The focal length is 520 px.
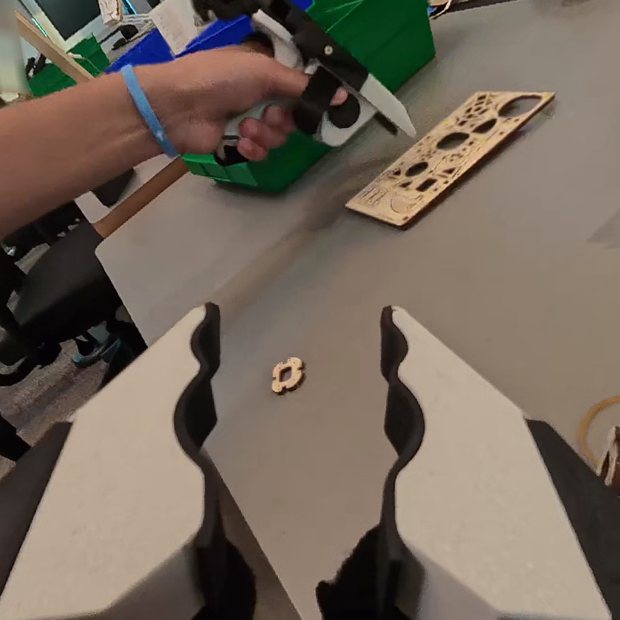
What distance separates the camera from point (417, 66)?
2.107 ft

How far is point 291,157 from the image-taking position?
58.3 centimetres

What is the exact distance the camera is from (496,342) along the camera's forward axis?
0.940ft

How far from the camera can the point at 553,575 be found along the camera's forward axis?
0.064m

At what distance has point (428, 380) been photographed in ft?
0.335

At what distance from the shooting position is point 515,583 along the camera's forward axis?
0.063 metres

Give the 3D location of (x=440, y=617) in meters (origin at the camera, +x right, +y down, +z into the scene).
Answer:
(0.017, 0.041, 0.064)

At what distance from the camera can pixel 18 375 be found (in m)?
1.317

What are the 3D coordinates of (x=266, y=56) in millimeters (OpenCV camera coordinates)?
(-33, -187, 410)

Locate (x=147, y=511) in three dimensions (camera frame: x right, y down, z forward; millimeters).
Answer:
(-24, 30, 73)

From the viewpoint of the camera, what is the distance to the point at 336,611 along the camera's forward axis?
0.711 ft

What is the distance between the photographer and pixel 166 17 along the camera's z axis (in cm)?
119.4

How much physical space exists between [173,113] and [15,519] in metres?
0.380
